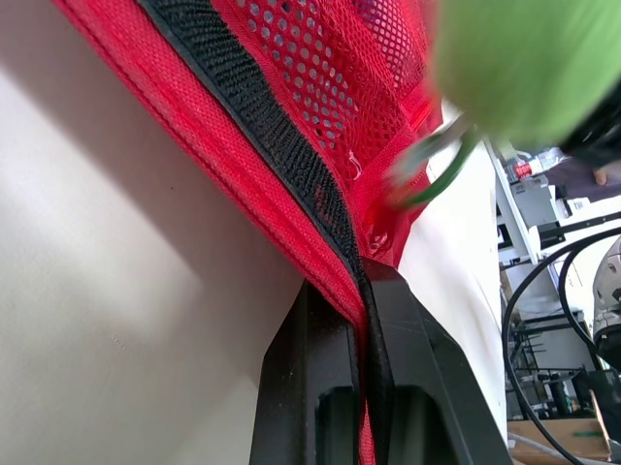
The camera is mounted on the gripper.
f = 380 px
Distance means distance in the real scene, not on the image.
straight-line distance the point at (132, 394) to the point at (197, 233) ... 3 centimetres
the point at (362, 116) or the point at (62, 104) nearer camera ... the point at (62, 104)
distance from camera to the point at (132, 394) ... 7 centimetres
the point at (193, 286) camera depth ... 8 centimetres
